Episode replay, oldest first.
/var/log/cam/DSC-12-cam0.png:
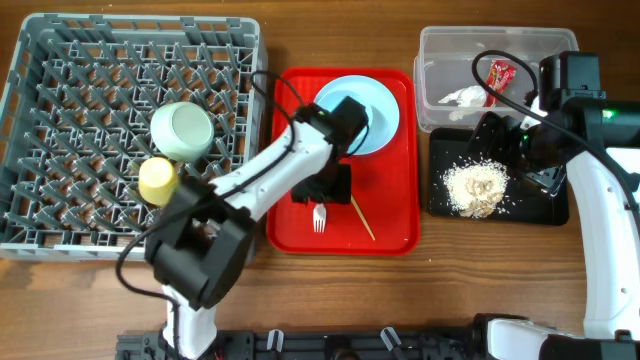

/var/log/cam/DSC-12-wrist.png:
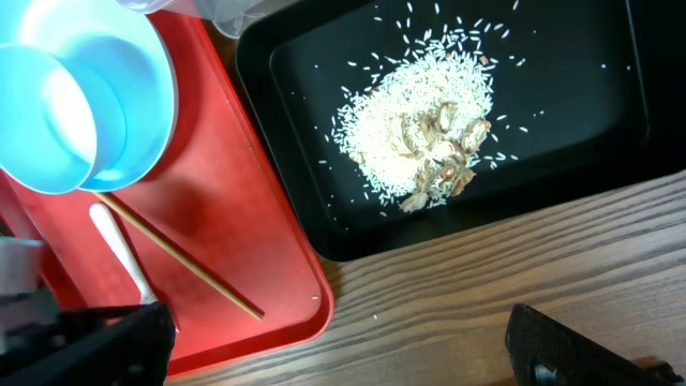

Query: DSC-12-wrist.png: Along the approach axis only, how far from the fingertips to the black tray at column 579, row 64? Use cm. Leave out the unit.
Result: 18.7
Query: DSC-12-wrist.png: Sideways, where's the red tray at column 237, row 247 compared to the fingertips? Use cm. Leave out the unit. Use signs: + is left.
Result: +9.9
